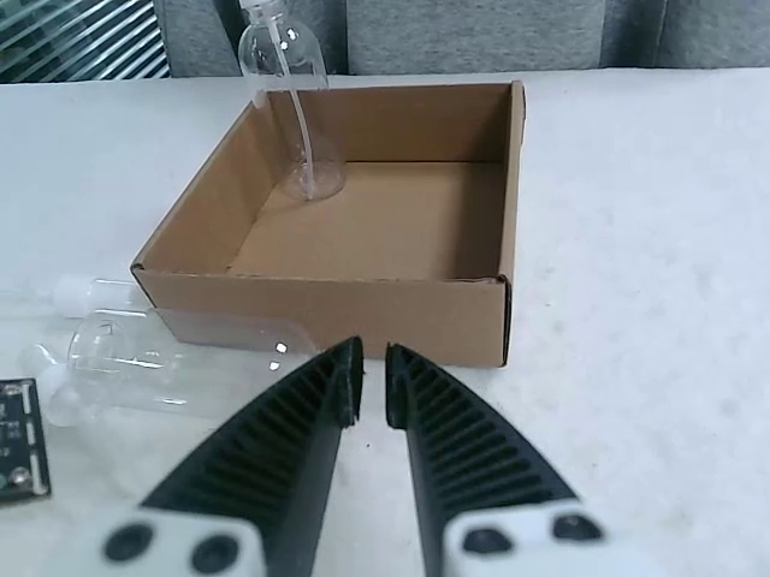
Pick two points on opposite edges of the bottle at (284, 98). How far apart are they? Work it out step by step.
Real span ≈ 4.8 cm
Edge pixels: (256, 106), (328, 88)
Span in pixels = √((328 - 256)² + (106 - 88)²) = 74 px
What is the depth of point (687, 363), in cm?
25.3
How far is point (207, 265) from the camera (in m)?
0.300
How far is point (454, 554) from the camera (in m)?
0.072
